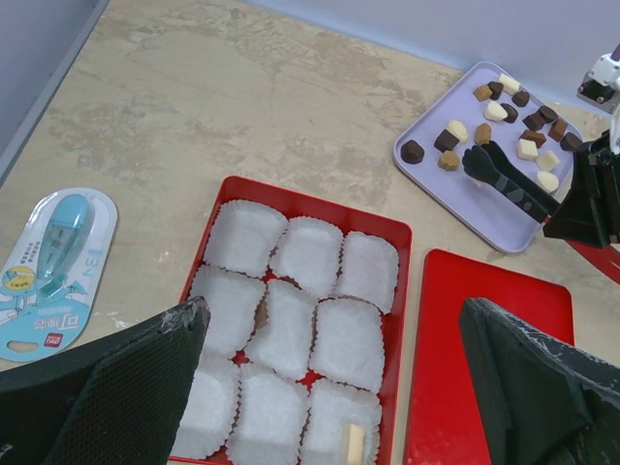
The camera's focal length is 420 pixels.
Q1. The red box near (291, 202) is where the blue correction-tape pack near (34, 310) has to end up. Which way does it move, left or right?
A1. right

Q2. If the red box near (291, 202) is your reference, is the blue correction-tape pack near (34, 310) up or down in this image?
A2. down

Q3. Does the gripper undershoot the blue correction-tape pack near (34, 310) with its fingertips when it advances 20 cm in its pointing direction? Return a boolean.
A3. false

